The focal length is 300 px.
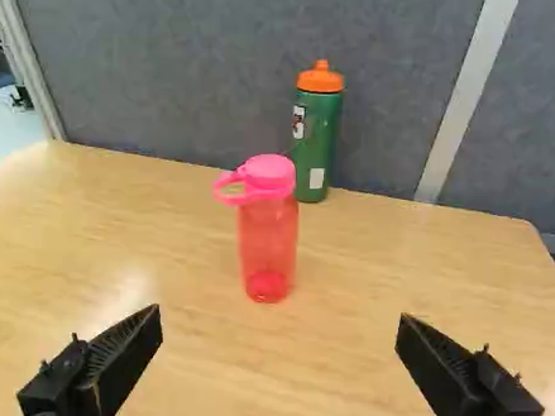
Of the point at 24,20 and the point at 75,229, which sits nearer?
the point at 75,229

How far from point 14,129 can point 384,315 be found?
3483 millimetres

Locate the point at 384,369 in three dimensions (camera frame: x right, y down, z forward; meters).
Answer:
(0.114, 0.172, 0.299)

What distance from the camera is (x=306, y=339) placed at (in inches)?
12.81

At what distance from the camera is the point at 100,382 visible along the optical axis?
0.364 ft

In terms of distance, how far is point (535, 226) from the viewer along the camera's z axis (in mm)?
576

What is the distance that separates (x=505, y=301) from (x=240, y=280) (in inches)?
13.91

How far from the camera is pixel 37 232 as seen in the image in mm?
466

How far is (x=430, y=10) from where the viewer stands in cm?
46.9

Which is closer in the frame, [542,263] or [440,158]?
[542,263]

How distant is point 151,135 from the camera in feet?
2.321

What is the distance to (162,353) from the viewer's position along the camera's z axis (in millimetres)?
305

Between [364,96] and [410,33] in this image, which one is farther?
[364,96]

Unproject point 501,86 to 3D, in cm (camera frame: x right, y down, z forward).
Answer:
(34.4, -18.5, 48.6)

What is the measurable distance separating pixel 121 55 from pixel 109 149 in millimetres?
211

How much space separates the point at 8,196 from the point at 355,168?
0.650 m

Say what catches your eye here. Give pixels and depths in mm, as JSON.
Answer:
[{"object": "table", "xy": [393, 275], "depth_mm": 416}, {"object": "green bottle", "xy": [320, 142], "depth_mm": 501}]

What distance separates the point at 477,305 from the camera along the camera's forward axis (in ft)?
1.236
